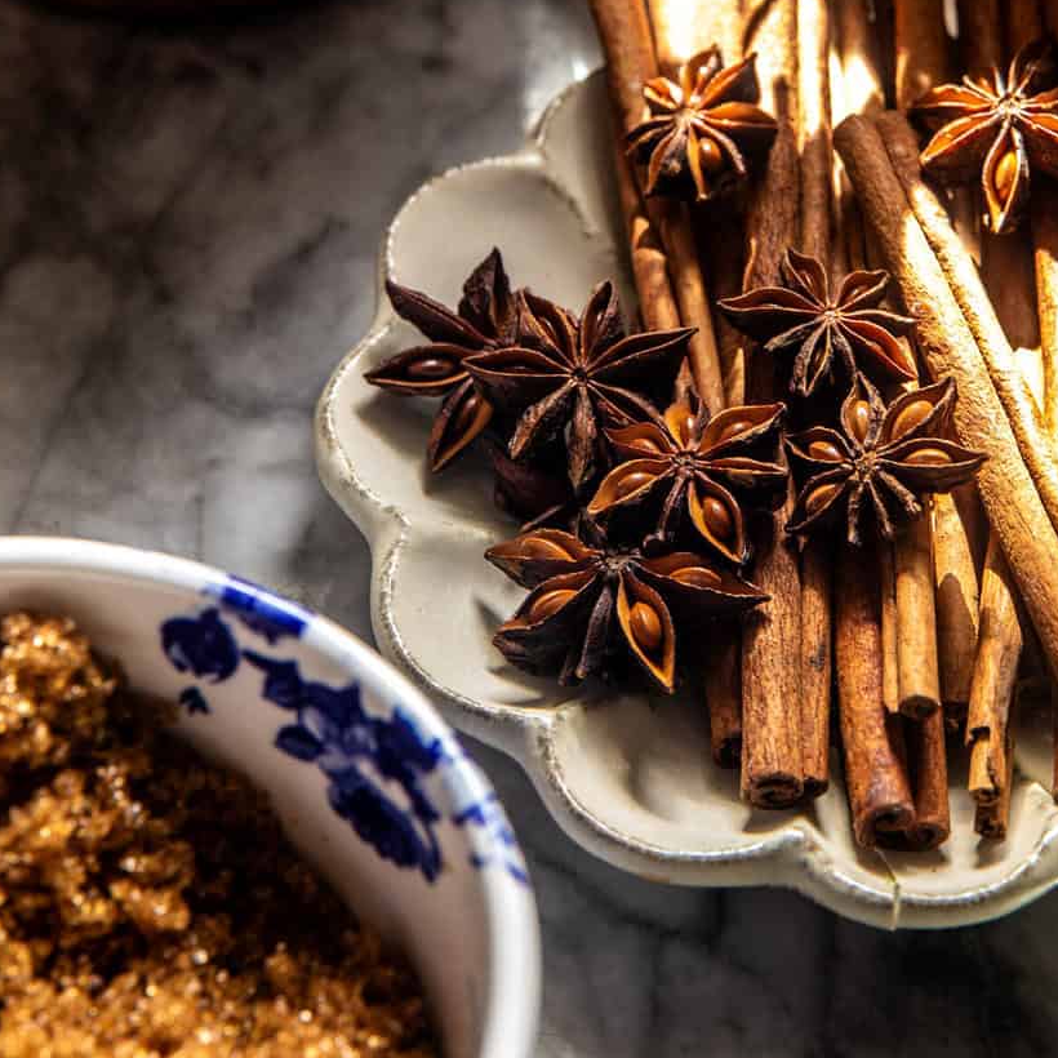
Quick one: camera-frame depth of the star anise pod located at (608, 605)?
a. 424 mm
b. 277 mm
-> a.
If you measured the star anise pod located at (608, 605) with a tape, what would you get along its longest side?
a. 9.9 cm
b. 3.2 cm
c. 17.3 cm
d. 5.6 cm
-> b.
